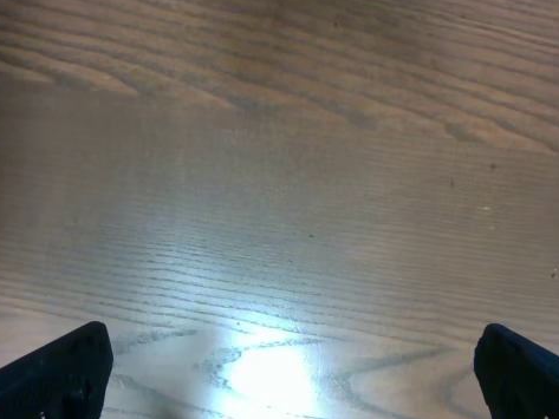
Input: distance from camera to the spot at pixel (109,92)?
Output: Approximately 287 mm
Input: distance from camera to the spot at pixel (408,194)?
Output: Approximately 313 mm
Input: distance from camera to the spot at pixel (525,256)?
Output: Approximately 328 mm
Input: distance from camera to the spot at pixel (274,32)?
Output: Approximately 288 mm
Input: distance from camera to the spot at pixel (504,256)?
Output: Approximately 326 mm
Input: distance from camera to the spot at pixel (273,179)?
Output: Approximately 304 mm
